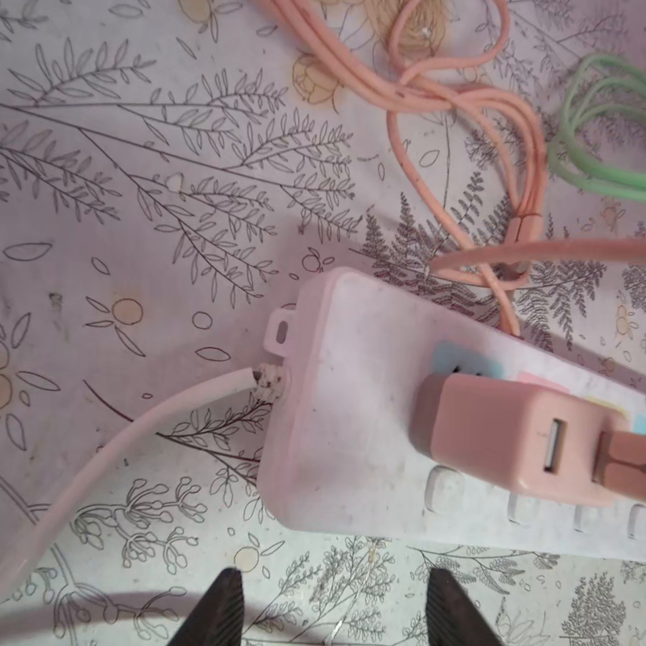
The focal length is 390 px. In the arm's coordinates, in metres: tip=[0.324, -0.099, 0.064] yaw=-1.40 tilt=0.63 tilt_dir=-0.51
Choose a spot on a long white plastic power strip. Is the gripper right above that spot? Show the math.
Long white plastic power strip: pixel (339, 393)
Where the gripper would land: (269, 515)
Gap right in the image ≈ 0.014 m
Gap up in the image ≈ 0.043 m
Image right, in the arm's axes = (cos(yaw), sin(yaw)) = (cos(-1.40), sin(-1.40)) = (0.170, -0.985)
Image up, in the arm's axes = (-sin(yaw), cos(yaw)) = (0.985, 0.170)
Move = gap right · image right + gap up · image up = 0.014 · (0.170, -0.985) + 0.043 · (0.985, 0.170) = (0.045, -0.006) m
Goal = tip + move = (0.324, -0.099) + (0.045, -0.006) = (0.369, -0.105) m
Length of the move = √(0.045² + (-0.006)²) = 0.045 m
Lined up (within 0.02 m)? 0.045 ≥ 0.02, so no
